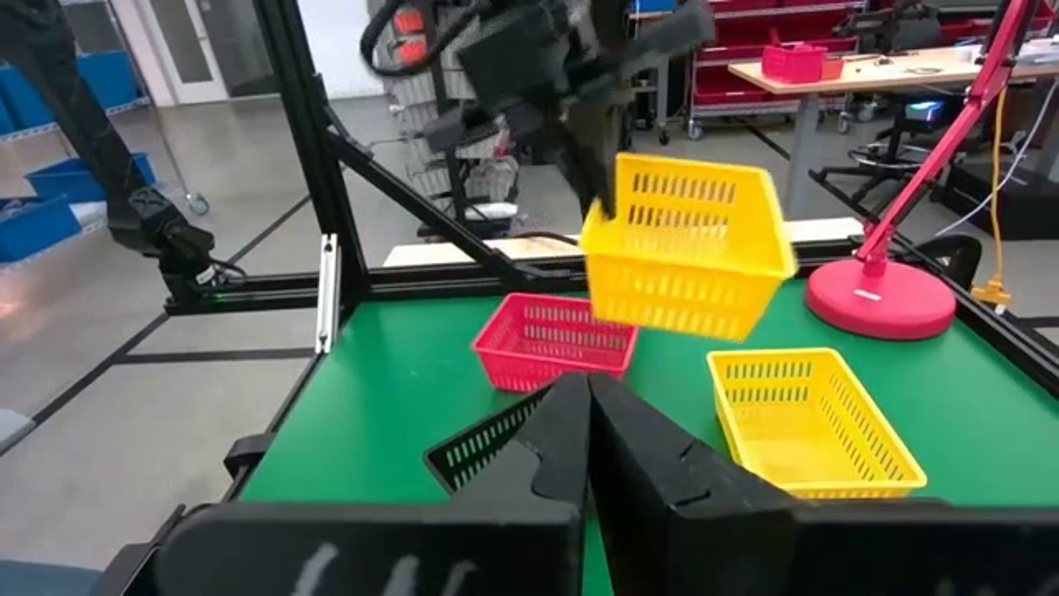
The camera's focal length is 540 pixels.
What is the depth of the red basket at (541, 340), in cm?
54.4
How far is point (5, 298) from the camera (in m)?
2.95
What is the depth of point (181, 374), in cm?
216.1
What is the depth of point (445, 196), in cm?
267.4
